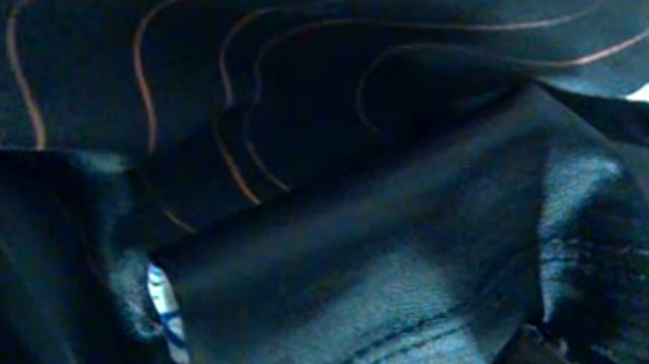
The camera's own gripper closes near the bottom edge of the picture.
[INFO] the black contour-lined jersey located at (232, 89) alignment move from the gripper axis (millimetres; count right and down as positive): [-5, -40]
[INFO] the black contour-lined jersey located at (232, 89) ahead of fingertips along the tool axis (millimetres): 14
